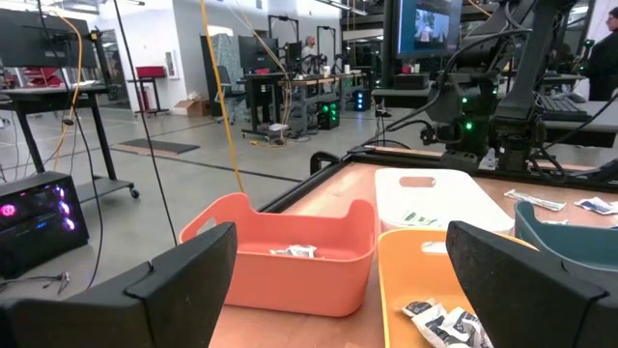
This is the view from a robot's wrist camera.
### Current distance from fingertips to the orange tray @ [289, 261]? In cm, please. Round it. Digits only.
18

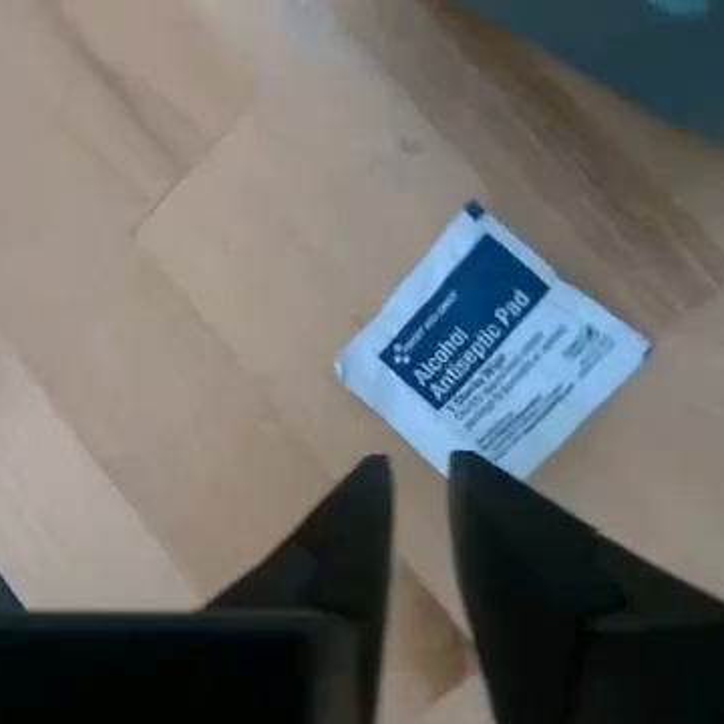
### Current distance from fingertips to the alcohol sachet @ [493, 344]? In cm, please. Round it. Digits only.
4

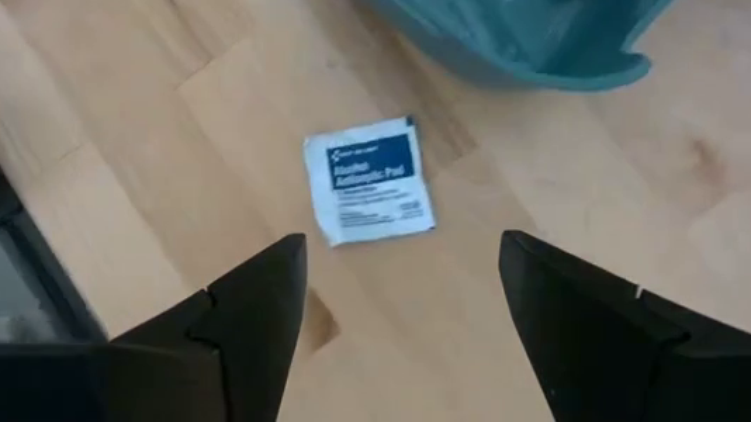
### Current distance from fingertips to the teal tray @ [523, 13]? In cm, please. Round it. Digits only.
13

